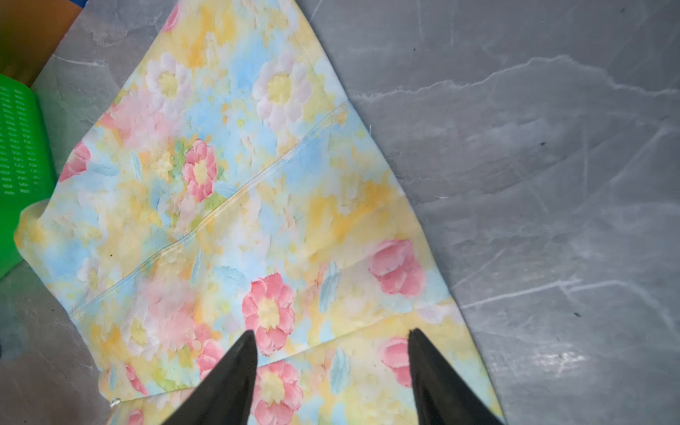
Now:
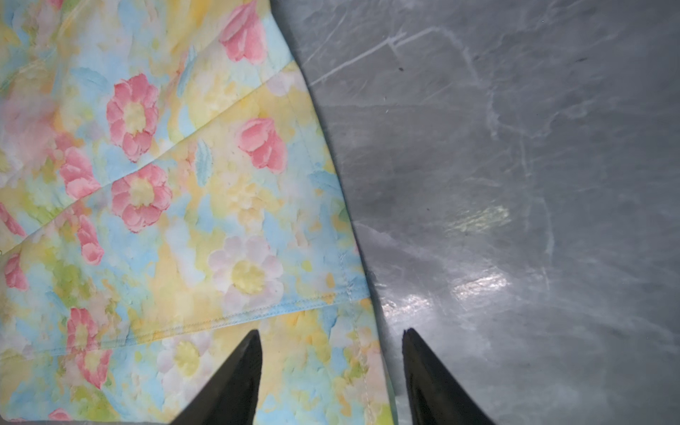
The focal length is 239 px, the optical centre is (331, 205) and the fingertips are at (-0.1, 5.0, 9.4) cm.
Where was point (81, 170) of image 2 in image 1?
[217, 360]
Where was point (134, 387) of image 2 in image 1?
out of view
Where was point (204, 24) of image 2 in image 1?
[347, 243]
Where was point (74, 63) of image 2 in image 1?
[216, 262]
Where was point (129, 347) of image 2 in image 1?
out of view
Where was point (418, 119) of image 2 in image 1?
[603, 371]
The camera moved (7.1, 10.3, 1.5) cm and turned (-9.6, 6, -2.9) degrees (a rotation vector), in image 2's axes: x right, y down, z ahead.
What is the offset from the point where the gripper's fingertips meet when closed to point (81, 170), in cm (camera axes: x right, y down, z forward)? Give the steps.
Match in image 1: (217, 360)
Lens distortion: small, but non-square pixels can throw off triangulation
Estimated depth ≈ 19.4 cm
Right of the camera = (x − centre x) × depth / focal length = (81 − 331) × 19.4 / 239 = -20.3 cm
Down from the camera = (y − centre y) × depth / focal length = (170 − 205) × 19.4 / 239 = -2.8 cm
From the fingertips = (right, down, depth) − fingertips = (-20.3, -2.8, 19.4) − (-0.1, 5.0, 9.4) = (-20.2, -7.8, 10.0) cm
Is that point where the fingertips would close? no
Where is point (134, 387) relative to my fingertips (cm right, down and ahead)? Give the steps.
Match in image 1: out of view, so can't triangulate
Estimated depth ≈ 19.1 cm
Right of the camera ≈ -15.8 cm
Down from the camera ≈ 13.7 cm
From the fingertips = (right, down, depth) − fingertips = (-15.8, 13.7, 19.1) − (-0.1, 5.0, 9.4) = (-15.7, 8.7, 9.7) cm
Is that point where the fingertips would close? no
